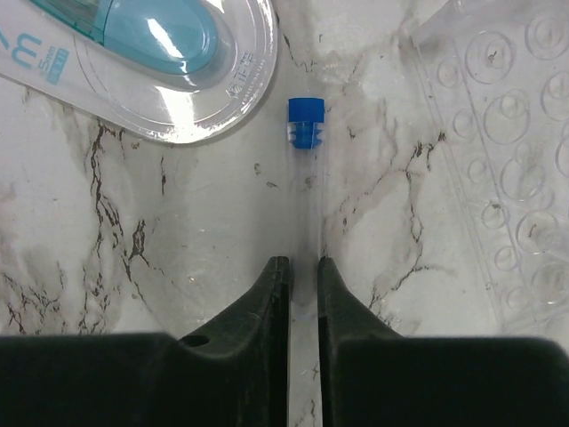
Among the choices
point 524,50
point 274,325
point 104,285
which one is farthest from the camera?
point 104,285

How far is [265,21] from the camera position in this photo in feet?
0.438

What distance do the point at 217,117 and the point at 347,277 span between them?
0.079 m

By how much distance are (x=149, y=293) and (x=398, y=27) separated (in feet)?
0.452

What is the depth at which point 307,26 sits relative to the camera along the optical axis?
136mm

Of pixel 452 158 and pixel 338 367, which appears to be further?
pixel 452 158

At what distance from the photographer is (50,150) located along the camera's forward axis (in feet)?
0.482

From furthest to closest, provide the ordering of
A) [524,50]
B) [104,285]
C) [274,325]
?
[104,285] > [524,50] > [274,325]

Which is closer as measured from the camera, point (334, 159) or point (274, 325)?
point (274, 325)

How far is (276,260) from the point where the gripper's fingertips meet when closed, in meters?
0.017

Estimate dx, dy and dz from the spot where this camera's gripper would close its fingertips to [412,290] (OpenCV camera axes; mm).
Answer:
(44, 12, 6)

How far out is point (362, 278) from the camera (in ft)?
0.508

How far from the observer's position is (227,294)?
0.157 meters

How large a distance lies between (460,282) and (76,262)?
0.501 ft

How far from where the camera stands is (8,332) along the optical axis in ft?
0.531

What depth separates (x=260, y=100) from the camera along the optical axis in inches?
5.58

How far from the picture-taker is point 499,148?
142mm

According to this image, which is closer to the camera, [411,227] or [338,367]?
[338,367]

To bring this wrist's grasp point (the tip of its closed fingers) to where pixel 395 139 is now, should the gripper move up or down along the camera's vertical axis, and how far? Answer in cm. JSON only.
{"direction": "up", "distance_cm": 4.8}

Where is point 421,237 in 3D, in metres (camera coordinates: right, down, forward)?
(0.055, 0.010, 0.151)

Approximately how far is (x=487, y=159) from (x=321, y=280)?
3.31 inches

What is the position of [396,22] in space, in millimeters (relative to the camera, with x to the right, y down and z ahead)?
(40, -68, 135)

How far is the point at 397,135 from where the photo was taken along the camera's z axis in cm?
14.3

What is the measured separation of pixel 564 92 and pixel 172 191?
154 millimetres

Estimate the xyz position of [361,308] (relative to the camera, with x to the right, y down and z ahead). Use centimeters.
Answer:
(1.8, 2.2, 9.0)

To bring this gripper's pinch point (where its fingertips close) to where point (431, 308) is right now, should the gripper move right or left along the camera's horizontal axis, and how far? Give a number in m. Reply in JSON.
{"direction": "right", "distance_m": 0.053}

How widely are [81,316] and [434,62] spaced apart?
0.550 ft
